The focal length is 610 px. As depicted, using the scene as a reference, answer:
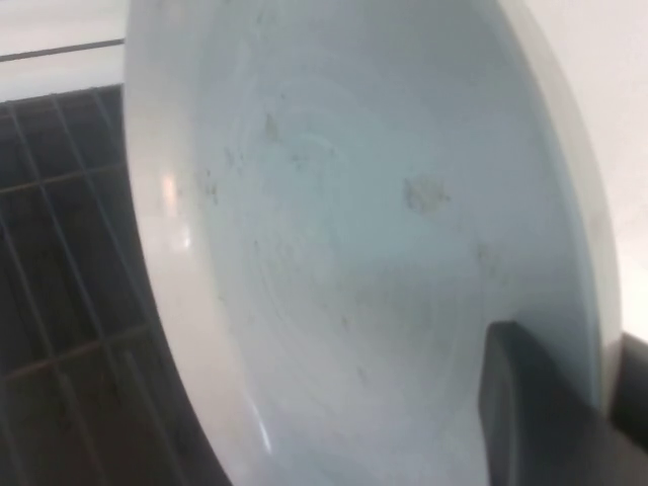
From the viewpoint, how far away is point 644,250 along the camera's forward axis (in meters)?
0.448

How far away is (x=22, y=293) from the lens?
39.9cm

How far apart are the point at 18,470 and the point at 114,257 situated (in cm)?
14.7

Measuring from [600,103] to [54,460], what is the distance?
404 millimetres

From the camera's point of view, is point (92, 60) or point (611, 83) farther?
point (92, 60)

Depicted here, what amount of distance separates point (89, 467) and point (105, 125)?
10.12 inches

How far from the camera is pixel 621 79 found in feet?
1.272

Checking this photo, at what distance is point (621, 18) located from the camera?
1.221 ft

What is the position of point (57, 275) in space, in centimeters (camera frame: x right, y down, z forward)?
(-17.3, 1.7, 41.1)

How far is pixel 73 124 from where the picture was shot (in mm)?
474

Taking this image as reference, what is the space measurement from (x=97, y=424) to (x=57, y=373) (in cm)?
4.1

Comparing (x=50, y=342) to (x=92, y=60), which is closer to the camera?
(x=50, y=342)

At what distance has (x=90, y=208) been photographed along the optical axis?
1.450 feet

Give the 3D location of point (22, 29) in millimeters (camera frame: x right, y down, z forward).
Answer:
(-219, -164, 460)

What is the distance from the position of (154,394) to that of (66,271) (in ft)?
0.341

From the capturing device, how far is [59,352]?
1.269 ft

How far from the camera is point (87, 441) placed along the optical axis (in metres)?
0.366

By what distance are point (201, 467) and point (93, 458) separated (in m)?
0.063

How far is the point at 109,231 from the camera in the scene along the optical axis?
1.434 feet

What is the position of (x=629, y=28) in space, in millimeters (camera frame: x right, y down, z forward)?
(189, -133, 371)
